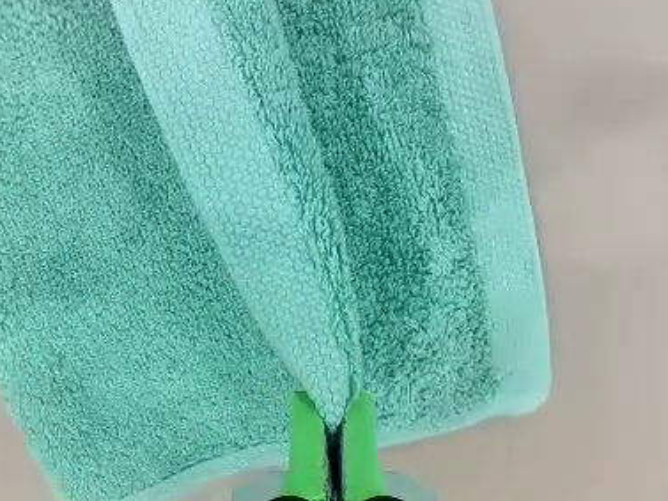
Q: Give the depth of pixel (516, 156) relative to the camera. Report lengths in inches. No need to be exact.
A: Estimated at 7 inches.
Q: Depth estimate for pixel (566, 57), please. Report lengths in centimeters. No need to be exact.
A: Pixel (566, 57) sits about 17 centimeters away.
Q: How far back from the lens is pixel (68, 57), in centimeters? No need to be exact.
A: I'd estimate 17 centimeters.
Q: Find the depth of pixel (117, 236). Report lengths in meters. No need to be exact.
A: It's about 0.19 meters away.
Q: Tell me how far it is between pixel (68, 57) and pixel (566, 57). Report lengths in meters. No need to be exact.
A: Around 0.14 meters, point to point.
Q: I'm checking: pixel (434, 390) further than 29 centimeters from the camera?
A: no
